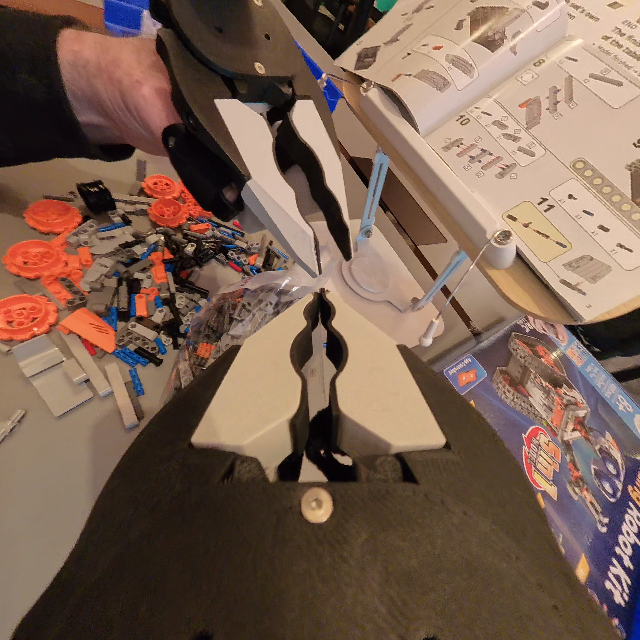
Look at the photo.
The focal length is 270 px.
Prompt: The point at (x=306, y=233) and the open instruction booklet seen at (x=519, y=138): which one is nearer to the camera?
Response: The point at (x=306, y=233)

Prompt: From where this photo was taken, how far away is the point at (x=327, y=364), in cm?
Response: 29.0 centimeters

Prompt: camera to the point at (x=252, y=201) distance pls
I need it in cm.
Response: 14.7 centimeters

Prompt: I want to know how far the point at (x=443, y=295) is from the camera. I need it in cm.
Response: 42.5 centimeters

